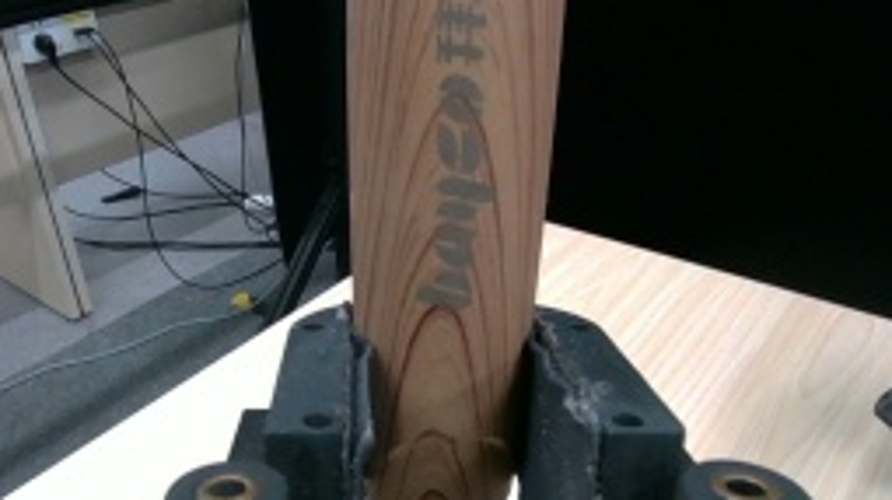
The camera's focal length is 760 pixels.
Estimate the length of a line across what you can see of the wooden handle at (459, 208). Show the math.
Physical size ≈ 2.3 cm
Edge pixels: (351, 208), (543, 208)
Size in the image = 543 - 351 = 192 px
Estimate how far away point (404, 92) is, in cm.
8.5
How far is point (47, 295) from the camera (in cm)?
155.3
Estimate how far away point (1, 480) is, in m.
1.184
